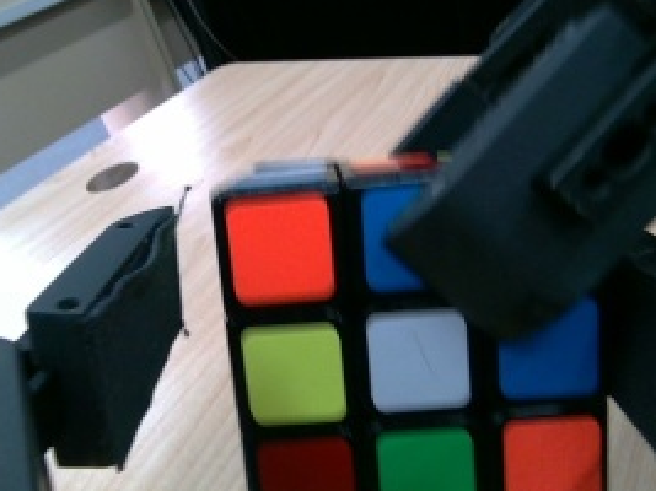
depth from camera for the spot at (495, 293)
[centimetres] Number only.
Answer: 7.7
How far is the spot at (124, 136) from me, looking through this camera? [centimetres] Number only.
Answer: 54.1
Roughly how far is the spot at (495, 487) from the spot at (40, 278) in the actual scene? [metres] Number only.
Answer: 0.353
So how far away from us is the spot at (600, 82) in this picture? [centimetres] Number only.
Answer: 6.7
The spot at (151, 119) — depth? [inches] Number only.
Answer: 22.0
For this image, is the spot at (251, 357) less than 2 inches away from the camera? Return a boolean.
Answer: False
